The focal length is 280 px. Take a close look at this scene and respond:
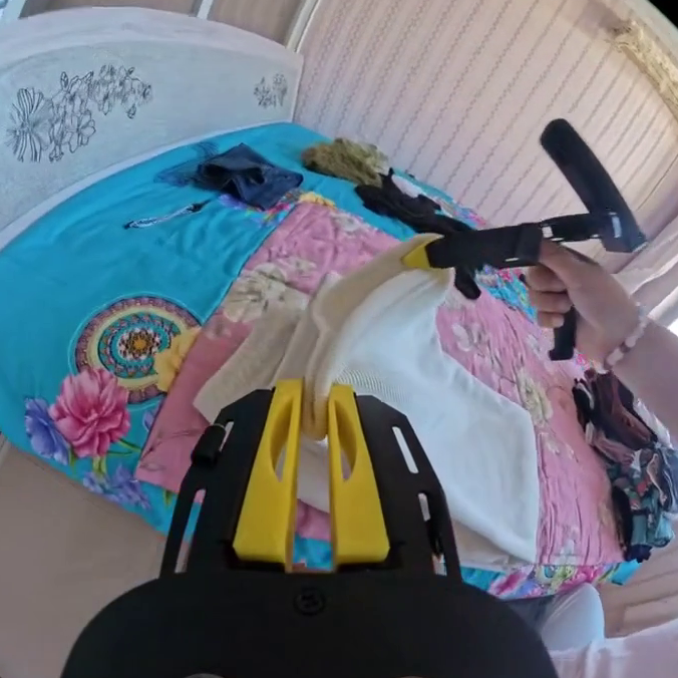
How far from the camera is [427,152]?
163.3 cm

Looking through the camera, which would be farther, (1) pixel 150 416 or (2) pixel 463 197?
(2) pixel 463 197

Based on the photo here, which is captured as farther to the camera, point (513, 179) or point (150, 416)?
point (513, 179)

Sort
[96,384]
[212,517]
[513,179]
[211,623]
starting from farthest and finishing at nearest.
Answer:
[513,179], [96,384], [212,517], [211,623]

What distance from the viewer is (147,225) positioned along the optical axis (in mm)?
510

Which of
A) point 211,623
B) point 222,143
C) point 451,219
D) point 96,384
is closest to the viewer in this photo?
point 211,623

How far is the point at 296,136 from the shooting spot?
4.369 ft

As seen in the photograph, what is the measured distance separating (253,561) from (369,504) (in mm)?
33

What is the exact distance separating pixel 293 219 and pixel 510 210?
1.801 metres

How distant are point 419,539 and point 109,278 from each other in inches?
21.94

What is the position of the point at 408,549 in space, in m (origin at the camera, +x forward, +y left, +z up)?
(0.055, -0.018, -0.050)

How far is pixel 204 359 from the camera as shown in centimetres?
36.5

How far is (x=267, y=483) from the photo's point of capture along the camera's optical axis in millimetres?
69

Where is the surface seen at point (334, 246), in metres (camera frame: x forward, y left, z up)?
(0.704, 0.010, 0.236)

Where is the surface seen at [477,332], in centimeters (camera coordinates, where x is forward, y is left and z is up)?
(74.6, -38.9, 2.7)

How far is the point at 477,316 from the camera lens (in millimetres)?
798

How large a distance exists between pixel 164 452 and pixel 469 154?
2.168 m

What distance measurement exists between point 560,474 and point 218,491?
2.718 ft

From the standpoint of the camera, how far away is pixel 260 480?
0.229 feet

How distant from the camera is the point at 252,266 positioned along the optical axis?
0.544 metres

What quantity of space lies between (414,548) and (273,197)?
85.8cm

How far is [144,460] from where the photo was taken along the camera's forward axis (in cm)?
26.4

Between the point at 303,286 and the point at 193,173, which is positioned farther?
the point at 193,173
